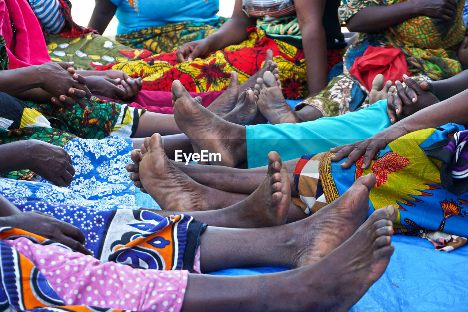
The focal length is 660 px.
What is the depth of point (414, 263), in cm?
150.6
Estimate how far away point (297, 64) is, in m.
2.65
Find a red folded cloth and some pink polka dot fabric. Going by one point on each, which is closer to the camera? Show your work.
Red folded cloth: pixel (379, 65), depth ≈ 237.7 cm
Pink polka dot fabric: pixel (104, 279), depth ≈ 120.7 cm
Comparison: 120.7 < 237.7
Closer: pink polka dot fabric
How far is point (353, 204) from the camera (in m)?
1.42
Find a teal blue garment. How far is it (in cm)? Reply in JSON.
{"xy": [313, 135], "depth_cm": 182.1}
